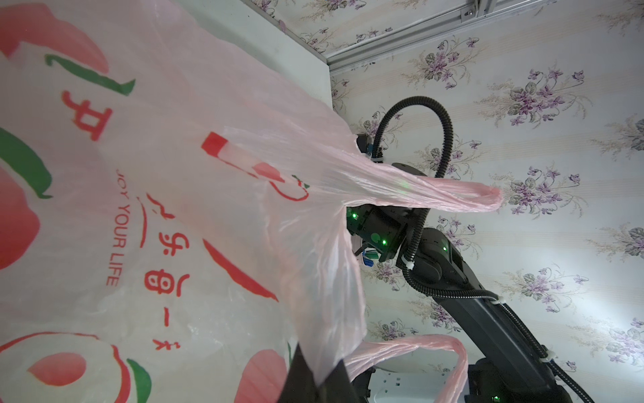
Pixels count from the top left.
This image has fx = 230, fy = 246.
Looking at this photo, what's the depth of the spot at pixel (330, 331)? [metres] Maybe 0.082 metres.
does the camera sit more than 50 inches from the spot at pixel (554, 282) no
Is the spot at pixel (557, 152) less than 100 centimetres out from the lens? yes
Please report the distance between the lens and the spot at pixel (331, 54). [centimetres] The camera is 68.7 centimetres from the spot at pixel (331, 54).
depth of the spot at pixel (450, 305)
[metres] It's 0.306 metres away.
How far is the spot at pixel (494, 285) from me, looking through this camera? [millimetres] I'd estimate 645 millimetres.
